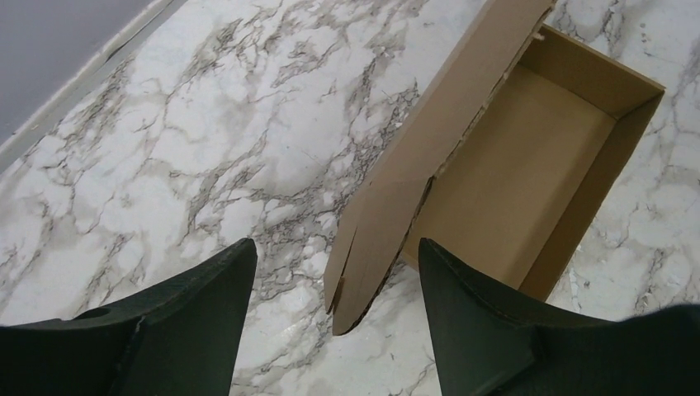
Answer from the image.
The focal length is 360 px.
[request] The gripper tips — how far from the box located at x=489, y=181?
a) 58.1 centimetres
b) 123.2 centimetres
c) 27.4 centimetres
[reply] c
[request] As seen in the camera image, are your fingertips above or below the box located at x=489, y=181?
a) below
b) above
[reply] a
